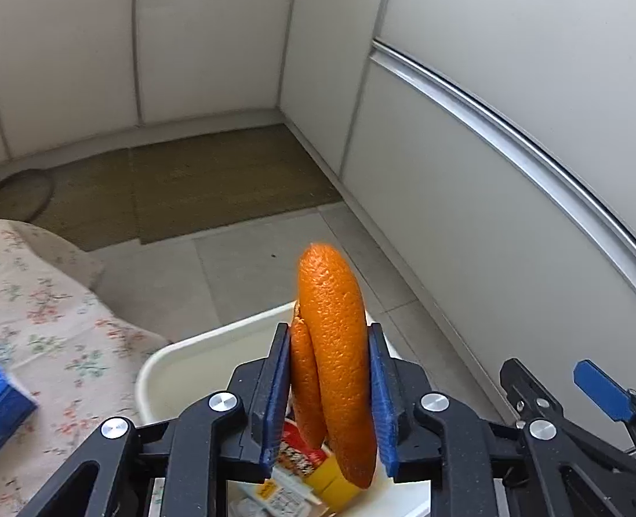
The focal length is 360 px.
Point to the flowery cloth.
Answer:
[12, 286]

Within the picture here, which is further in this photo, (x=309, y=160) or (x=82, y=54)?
(x=309, y=160)

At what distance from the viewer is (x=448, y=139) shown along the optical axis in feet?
1.51

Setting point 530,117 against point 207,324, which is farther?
point 207,324

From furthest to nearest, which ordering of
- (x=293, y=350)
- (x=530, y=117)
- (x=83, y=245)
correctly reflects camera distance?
(x=83, y=245)
(x=530, y=117)
(x=293, y=350)

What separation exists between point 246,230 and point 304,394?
2.181 ft

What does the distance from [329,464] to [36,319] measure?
0.36 metres

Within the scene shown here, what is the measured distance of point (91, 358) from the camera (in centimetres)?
26.0

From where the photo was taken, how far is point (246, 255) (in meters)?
0.70

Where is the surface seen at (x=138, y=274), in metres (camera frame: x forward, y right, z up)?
(0.626, -0.345, -0.033)

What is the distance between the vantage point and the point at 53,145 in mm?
723

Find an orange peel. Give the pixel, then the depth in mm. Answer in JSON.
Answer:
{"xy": [334, 362], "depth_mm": 100}

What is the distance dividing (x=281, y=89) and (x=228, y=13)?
281 millimetres

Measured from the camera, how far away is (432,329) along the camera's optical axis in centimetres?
64.7

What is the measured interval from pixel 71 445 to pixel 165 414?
0.303ft

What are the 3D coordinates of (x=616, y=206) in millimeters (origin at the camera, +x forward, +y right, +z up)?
(265, 301, 50)

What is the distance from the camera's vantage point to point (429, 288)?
58.1cm

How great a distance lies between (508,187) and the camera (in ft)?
1.28

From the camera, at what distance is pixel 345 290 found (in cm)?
10.9
